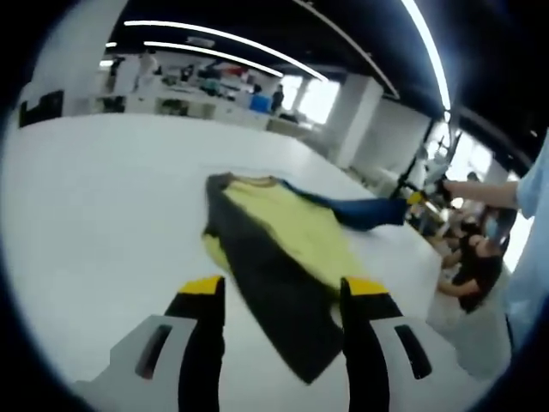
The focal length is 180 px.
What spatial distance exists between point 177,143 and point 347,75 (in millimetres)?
4971

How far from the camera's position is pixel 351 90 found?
3.716m

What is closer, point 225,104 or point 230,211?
point 230,211

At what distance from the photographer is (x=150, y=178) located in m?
0.300

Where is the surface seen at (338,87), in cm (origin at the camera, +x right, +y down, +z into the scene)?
(158.7, -319.7, 419.3)

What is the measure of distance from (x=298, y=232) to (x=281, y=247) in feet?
0.248

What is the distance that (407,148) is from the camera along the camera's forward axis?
358.0cm

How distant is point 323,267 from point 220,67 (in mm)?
6633

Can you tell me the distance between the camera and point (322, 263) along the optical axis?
262 mm

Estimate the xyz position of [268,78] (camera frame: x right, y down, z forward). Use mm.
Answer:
(-444, -4320, 5347)

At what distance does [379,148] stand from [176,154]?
4.859 meters

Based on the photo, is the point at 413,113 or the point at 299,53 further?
the point at 299,53

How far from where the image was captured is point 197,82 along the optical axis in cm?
454.9

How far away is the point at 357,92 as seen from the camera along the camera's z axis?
359.3cm

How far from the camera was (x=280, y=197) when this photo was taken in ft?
1.380

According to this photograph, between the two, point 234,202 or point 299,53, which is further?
point 299,53

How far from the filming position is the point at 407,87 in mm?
2821

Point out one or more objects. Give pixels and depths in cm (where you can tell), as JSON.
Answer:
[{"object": "dark grey hem", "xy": [283, 309], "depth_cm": 19.1}, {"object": "garment", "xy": [292, 236], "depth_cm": 30.8}, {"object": "blue sleeve", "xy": [364, 210], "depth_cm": 43.4}, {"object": "white table", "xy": [103, 215]}]
